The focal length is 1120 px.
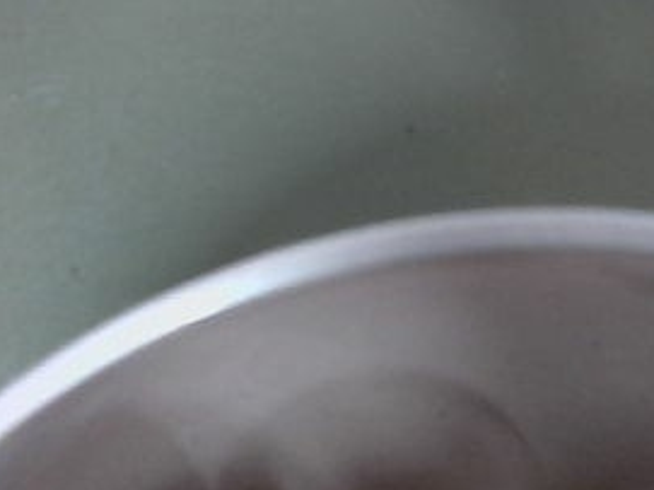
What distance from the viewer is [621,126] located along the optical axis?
0.16 meters

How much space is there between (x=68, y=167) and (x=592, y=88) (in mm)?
75

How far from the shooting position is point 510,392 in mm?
153

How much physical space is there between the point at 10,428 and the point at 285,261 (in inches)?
1.84

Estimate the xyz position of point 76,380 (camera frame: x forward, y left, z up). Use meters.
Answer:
(0.164, 0.036, -0.020)

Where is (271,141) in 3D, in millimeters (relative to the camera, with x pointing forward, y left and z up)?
(161, 8, 15)

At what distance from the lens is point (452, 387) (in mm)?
153

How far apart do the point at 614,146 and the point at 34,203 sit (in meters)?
0.08

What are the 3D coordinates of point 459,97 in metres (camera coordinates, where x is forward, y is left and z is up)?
(0.158, -0.019, 0.021)

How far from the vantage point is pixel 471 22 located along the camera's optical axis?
0.16 m

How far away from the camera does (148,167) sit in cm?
16.3

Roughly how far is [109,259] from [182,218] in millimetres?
12

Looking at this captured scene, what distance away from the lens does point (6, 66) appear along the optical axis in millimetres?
163

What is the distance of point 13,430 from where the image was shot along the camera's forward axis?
164 millimetres

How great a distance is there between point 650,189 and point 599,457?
1.54 inches

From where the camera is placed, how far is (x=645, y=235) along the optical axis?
0.15 metres

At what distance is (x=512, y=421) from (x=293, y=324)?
0.03m

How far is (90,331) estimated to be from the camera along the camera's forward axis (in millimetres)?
165
